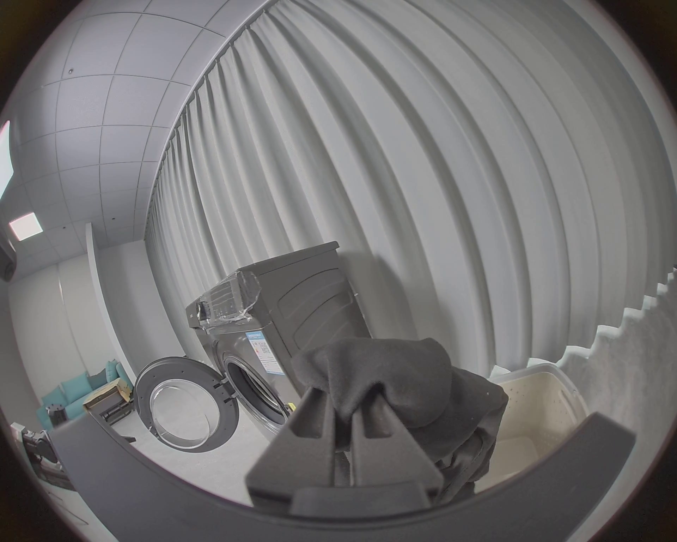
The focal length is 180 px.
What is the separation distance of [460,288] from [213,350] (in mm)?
988

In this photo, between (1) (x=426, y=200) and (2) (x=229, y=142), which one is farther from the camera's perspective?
(2) (x=229, y=142)

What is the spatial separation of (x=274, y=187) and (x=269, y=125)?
399 mm

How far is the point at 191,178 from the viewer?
1.314 m

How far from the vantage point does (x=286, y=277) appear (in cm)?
43.7

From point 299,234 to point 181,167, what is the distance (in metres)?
1.749

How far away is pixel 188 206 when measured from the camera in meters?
1.401

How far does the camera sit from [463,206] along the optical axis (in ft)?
1.940

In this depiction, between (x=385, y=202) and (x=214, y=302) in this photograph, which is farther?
(x=385, y=202)

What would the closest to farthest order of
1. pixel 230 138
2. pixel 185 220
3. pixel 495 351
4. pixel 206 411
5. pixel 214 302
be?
pixel 214 302 < pixel 206 411 < pixel 495 351 < pixel 230 138 < pixel 185 220

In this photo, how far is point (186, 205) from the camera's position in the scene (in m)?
1.404

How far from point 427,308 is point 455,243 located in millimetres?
294

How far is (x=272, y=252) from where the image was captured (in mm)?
987

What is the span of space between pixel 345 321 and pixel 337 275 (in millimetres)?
159

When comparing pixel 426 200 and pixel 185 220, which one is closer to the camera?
pixel 426 200

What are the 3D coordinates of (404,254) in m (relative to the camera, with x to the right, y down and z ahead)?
(0.258, -0.063, 0.704)

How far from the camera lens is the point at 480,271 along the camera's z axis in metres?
0.606

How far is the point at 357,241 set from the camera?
805 millimetres

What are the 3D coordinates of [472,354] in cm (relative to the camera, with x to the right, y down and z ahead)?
(59.3, 37.6, 66.3)

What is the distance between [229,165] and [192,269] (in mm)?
1209

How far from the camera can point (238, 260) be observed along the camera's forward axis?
1183mm

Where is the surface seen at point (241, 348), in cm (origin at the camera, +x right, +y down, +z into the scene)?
(-25.6, 20.4, 42.2)

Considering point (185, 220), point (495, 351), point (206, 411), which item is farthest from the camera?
point (185, 220)
